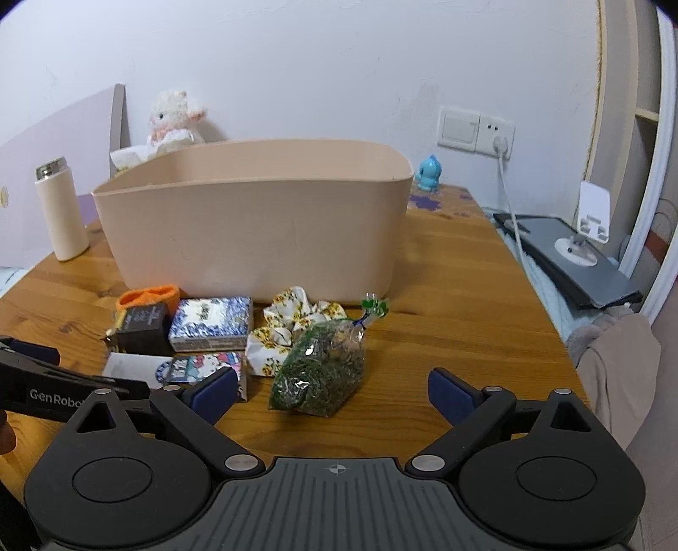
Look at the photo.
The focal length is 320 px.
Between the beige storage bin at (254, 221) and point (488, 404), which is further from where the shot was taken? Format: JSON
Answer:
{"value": "beige storage bin at (254, 221)"}
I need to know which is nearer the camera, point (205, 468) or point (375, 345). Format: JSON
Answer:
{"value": "point (205, 468)"}
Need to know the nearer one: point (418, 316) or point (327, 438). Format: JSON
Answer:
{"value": "point (327, 438)"}
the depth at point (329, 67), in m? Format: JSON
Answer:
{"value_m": 0.531}
